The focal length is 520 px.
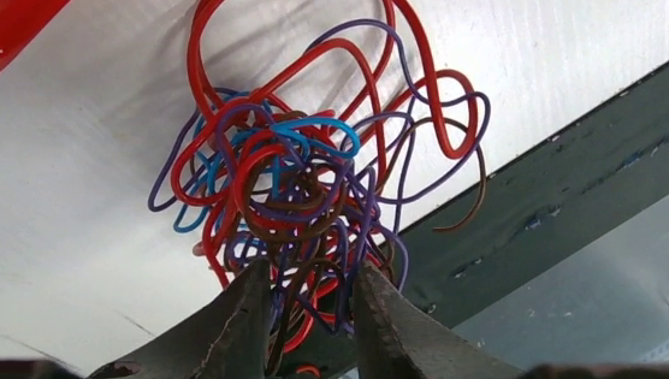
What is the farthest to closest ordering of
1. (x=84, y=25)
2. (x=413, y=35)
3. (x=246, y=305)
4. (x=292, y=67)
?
(x=413, y=35)
(x=292, y=67)
(x=84, y=25)
(x=246, y=305)

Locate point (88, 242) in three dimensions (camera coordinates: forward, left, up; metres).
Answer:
(0.215, 0.103, -0.022)

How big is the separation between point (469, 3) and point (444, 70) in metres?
0.028

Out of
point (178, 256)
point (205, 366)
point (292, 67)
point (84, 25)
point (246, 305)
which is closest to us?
point (205, 366)

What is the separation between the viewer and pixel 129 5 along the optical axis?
0.539 feet

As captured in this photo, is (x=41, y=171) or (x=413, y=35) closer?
(x=41, y=171)

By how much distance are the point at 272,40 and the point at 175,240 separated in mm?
100

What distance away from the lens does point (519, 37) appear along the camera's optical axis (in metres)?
0.234

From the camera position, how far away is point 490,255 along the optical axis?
1.117 ft

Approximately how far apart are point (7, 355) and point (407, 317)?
22.3cm

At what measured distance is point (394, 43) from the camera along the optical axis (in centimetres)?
21.1

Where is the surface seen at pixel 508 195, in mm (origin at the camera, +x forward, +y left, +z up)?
(307, -101, -4)

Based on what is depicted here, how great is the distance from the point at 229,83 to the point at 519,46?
0.429ft

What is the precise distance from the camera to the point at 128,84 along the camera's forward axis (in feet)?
0.589

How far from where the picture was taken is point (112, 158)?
0.195 m

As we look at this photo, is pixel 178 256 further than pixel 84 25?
Yes

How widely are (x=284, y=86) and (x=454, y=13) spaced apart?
2.93 inches

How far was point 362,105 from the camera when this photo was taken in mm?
224

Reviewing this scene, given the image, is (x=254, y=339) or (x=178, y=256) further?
(x=178, y=256)

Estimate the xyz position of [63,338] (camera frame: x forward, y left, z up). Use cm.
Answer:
(24.4, 13.1, -7.2)

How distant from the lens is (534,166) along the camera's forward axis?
0.983ft

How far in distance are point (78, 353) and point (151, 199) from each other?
103 millimetres

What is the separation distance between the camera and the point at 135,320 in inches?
10.02
